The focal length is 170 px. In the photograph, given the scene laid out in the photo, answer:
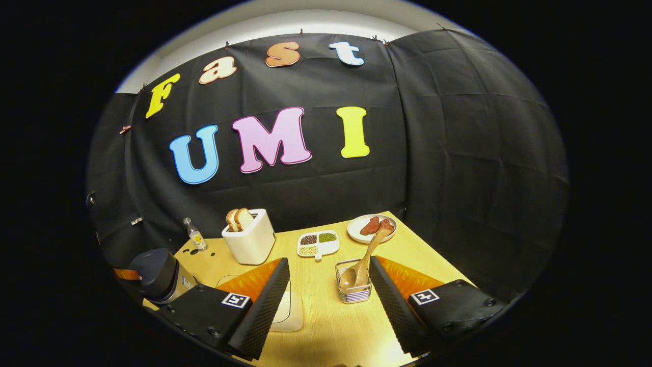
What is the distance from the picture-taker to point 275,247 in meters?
0.617

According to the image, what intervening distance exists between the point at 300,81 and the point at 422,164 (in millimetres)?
902

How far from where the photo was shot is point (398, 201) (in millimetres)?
1060

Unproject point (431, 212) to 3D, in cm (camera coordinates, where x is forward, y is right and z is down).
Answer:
(86.9, 67.2, 18.2)

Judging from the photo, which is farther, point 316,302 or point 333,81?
point 333,81

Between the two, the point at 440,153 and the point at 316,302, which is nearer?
the point at 316,302

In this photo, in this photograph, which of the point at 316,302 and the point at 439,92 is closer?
the point at 316,302

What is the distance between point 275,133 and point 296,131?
106 mm

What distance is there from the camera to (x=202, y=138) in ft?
1.948

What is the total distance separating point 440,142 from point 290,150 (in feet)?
2.749

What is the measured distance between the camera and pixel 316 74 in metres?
0.698

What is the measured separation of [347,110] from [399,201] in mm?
756

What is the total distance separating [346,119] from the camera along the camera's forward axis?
0.812 metres

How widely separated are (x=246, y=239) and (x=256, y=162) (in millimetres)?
425

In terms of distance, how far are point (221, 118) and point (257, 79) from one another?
0.296m

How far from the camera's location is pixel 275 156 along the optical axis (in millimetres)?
747

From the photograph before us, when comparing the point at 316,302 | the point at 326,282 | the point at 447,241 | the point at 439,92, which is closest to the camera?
the point at 316,302

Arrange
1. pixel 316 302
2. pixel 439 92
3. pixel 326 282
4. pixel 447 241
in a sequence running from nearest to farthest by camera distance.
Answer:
pixel 316 302, pixel 326 282, pixel 439 92, pixel 447 241

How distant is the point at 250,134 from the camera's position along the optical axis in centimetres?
67.9

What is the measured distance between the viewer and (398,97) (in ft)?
2.871

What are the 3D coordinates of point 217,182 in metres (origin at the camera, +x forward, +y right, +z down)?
(0.680, -0.544, -0.028)

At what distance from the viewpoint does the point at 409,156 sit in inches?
38.01

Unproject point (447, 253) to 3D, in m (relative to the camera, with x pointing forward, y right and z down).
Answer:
(0.748, 0.786, 0.481)
